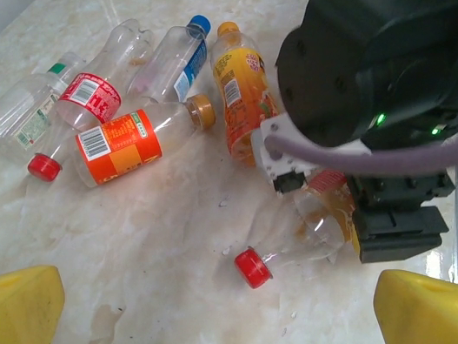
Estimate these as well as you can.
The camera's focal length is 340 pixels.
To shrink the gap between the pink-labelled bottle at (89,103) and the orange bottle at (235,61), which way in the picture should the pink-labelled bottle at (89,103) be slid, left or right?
Right

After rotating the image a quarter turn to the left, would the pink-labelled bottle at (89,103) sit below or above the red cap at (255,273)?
Below

